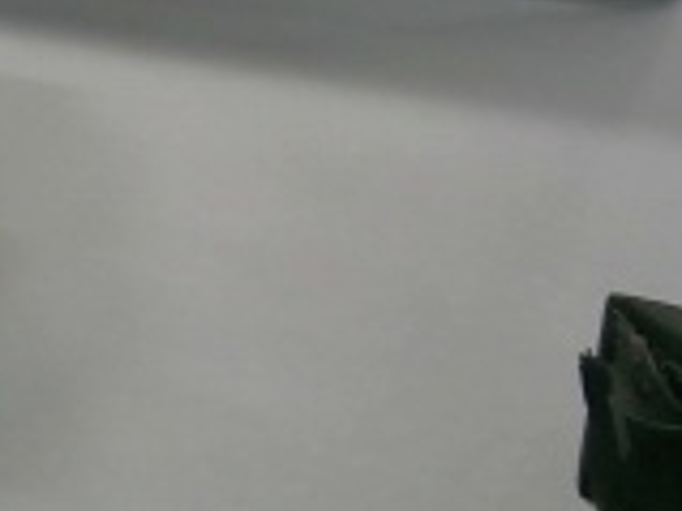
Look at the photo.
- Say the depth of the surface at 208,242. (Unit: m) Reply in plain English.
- The depth of the surface at 208,242 is 0.221 metres.
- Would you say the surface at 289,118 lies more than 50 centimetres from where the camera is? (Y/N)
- N
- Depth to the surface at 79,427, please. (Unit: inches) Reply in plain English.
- The distance between the lens and the surface at 79,427 is 7.7 inches.
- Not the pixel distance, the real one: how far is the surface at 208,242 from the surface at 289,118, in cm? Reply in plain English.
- The straight-line distance between the surface at 208,242 and the surface at 289,118 is 4.2 centimetres.
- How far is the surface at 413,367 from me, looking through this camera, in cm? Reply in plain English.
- The z-distance from the camera to the surface at 413,367 is 19.5 centimetres.
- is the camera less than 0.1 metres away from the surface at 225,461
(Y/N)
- N
